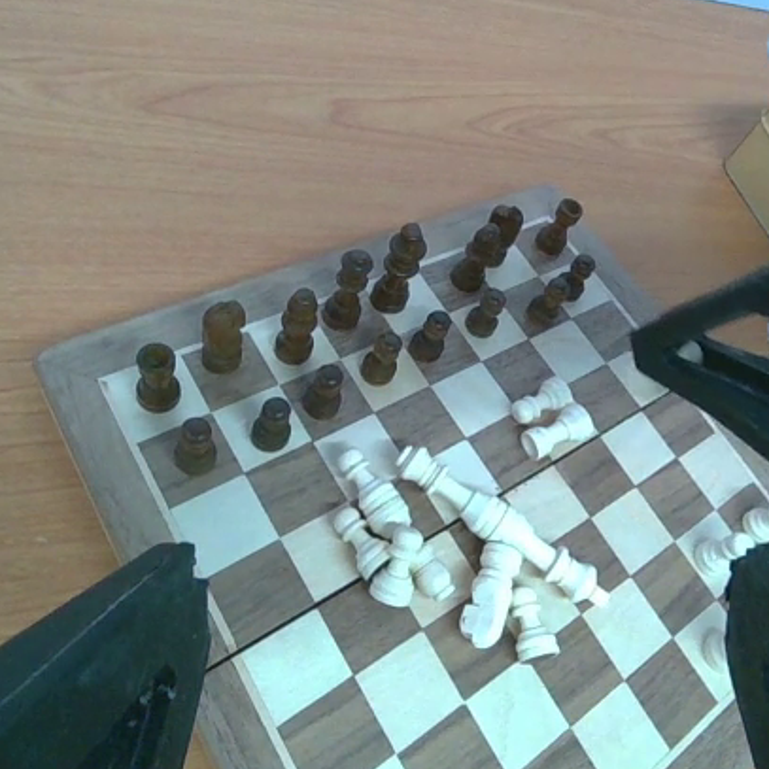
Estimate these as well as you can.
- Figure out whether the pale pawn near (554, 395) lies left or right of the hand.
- right
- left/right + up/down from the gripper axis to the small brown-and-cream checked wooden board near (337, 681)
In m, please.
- left by 0.05 m; down by 0.15 m
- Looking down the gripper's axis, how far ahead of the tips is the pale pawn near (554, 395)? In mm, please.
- 225 mm
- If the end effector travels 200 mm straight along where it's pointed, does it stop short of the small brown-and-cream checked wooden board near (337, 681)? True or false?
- false
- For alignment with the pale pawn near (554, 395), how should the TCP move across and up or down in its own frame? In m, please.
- right by 0.04 m; down by 0.10 m
